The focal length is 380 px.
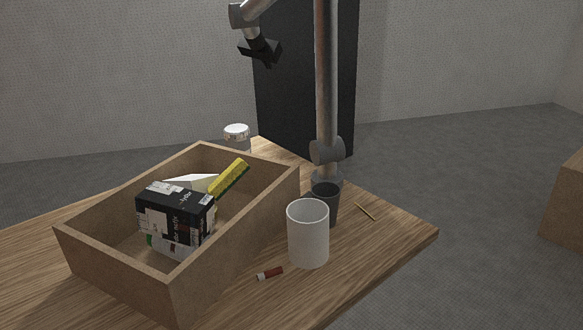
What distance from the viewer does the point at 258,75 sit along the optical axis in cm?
222.7

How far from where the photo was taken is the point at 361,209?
0.90m

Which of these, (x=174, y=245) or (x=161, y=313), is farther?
(x=174, y=245)

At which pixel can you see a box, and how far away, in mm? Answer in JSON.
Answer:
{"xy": [175, 213], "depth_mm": 679}

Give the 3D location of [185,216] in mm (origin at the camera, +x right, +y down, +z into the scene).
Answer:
(-188, 91, 674)

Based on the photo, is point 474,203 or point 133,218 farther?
point 474,203

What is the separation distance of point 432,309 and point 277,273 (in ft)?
4.12

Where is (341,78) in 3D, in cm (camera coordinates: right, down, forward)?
(34.1, -59.4, 259.2)

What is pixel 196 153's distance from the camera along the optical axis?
0.98 metres

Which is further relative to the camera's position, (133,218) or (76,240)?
(133,218)

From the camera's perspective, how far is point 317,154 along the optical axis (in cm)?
91.8

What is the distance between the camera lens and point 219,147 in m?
0.95

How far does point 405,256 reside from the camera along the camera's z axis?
2.520ft

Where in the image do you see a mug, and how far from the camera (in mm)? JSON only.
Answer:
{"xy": [308, 235], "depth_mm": 699}

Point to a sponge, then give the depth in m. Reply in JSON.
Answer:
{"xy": [227, 178], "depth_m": 0.788}

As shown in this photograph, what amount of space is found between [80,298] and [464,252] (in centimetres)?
185.6

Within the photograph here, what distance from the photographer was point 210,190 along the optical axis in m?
0.79

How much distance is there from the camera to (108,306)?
68.0 centimetres

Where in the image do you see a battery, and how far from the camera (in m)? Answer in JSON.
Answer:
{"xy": [269, 273], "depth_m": 0.718}

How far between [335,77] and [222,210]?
41.2cm

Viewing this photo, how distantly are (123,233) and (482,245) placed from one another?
1.88 m
